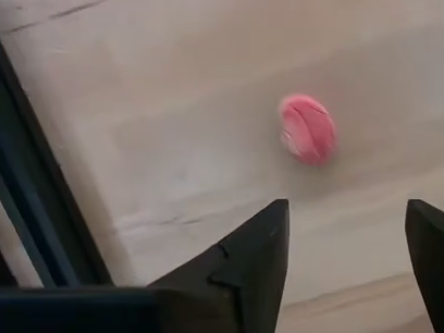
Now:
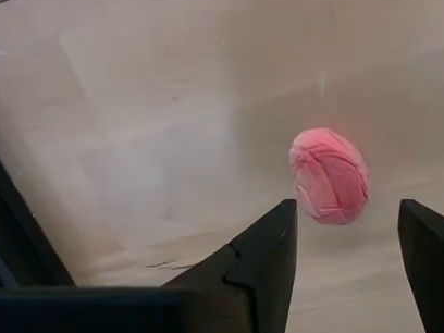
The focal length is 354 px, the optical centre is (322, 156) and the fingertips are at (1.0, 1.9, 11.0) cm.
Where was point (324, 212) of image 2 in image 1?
[304, 152]
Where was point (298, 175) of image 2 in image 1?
[285, 124]
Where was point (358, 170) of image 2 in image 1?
[327, 118]
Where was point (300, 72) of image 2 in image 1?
[283, 56]
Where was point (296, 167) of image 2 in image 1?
[283, 116]
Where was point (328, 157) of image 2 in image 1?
[306, 109]
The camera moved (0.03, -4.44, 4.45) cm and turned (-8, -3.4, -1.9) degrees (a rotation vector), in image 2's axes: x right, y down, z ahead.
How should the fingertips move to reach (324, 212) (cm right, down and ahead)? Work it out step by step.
Same point in image 1: (304, 152)
Lens distortion: small
With the camera's turn undone = (304, 152) rotated by (8, 3.4, 1.9) degrees = (326, 102)
Disparity in y = 102 - 212 = -110 px
Pixels from centre = 102 - 156 = -54 px
Depth = (focal length * move down - pixels from centre * move ahead) / disparity = (354 * (-4.44) - (-54) * 4.45) / (-110) = (-1571.76 - (-240.3)) / (-110) = -1331.46 / (-110) = 12.1 cm
Right of the camera = (x - centre x) * depth / focal length = (324 - 322) * 12.1 / 354 = 0.1 cm
Down from the camera = (y - centre y) * depth / focal length = (212 - 156) * 12.1 / 354 = 1.9 cm
From the fingertips = (right, down, depth) - fingertips = (0.1, 1.9, 12.1) - (1.0, 1.9, 11.0) = (-0.9, 0.0, 1.1) cm
Between the fingers? maybe
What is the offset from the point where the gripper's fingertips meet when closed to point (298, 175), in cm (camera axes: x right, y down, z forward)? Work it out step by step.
Same point in image 1: (285, 124)
Lens distortion: small
With the camera's turn undone = (285, 124) rotated by (8, 3.4, 1.9) degrees = (307, 73)
Disparity in y = 73 - 175 = -102 px
Pixels from centre = 73 - 156 = -83 px
Depth = (focal length * move down - pixels from centre * move ahead) / disparity = (354 * (-4.44) - (-83) * 4.45) / (-102) = (-1571.76 - (-369.35)) / (-102) = -1202.41 / (-102) = 11.8 cm
Right of the camera = (x - centre x) * depth / focal length = (298 - 322) * 11.8 / 354 = -0.8 cm
Down from the camera = (y - centre y) * depth / focal length = (175 - 156) * 11.8 / 354 = 0.6 cm
From the fingertips = (right, down, depth) - fingertips = (-0.8, 0.6, 11.8) - (1.0, 1.9, 11.0) = (-1.8, -1.3, 0.8) cm
Between the fingers? maybe
